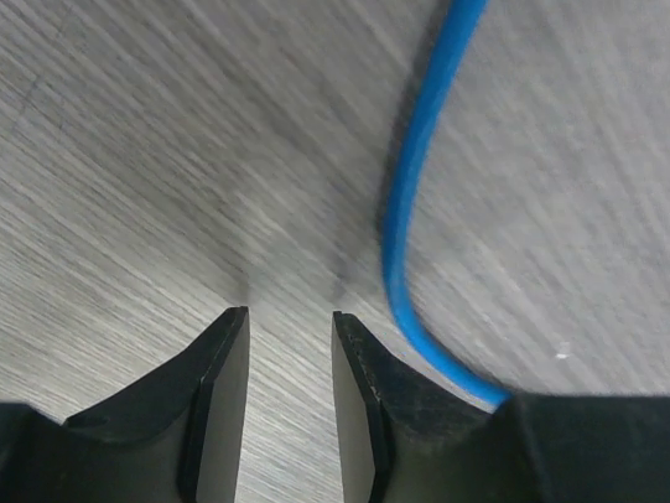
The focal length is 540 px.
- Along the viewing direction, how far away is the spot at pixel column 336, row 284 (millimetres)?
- Roughly 152 millimetres from the viewpoint.
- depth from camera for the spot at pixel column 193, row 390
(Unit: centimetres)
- Depth: 8.6 centimetres.
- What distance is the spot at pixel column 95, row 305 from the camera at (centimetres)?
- About 14.8 centimetres.
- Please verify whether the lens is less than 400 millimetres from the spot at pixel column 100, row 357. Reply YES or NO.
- YES
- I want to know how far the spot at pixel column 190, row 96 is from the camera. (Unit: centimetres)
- 11.2 centimetres from the camera.
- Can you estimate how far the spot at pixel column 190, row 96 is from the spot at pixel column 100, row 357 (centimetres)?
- About 9.3 centimetres, straight-line.
